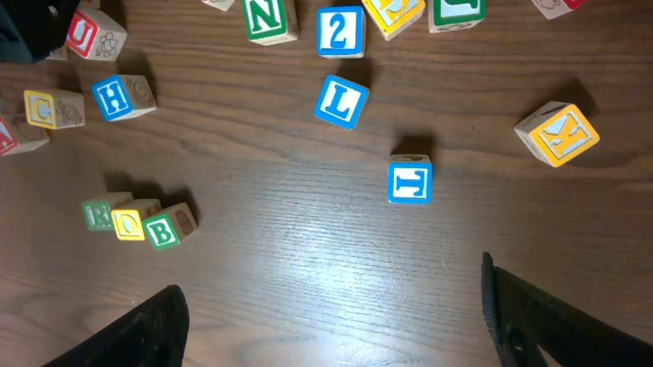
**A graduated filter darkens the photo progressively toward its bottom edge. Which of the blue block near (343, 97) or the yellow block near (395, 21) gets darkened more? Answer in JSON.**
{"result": "the blue block"}

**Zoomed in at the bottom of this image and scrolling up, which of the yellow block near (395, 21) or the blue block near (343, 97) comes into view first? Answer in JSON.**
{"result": "the blue block"}

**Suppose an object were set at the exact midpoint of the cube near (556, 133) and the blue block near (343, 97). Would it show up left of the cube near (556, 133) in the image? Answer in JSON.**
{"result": "yes"}

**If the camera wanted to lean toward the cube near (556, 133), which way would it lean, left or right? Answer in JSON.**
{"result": "right"}

